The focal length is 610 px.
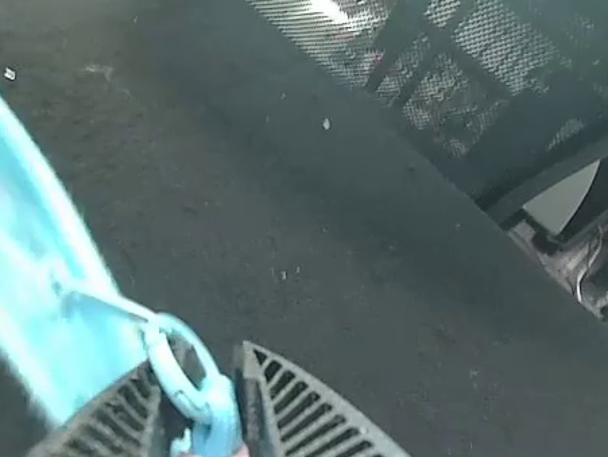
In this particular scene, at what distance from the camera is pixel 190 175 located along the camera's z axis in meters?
0.40

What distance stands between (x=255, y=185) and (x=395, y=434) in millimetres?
184

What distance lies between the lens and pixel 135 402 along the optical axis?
110mm

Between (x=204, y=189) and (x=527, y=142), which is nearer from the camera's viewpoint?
(x=204, y=189)

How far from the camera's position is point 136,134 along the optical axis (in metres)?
0.40

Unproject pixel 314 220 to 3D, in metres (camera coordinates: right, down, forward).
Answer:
(0.007, -0.006, 0.422)

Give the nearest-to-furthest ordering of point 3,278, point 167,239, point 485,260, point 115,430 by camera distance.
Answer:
point 115,430, point 3,278, point 167,239, point 485,260

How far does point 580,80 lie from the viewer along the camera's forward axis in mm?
488

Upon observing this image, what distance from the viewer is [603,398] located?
43.2cm

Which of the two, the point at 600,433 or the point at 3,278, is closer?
the point at 3,278

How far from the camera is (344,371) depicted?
36.2 cm

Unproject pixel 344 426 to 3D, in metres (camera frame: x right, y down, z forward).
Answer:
(0.007, 0.033, 0.102)

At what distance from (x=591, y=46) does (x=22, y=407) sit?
44.2cm

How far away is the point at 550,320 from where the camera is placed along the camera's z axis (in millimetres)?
456

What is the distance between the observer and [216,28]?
0.50 meters

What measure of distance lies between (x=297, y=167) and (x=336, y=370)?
0.508 feet

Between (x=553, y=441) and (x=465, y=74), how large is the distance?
29.9 cm
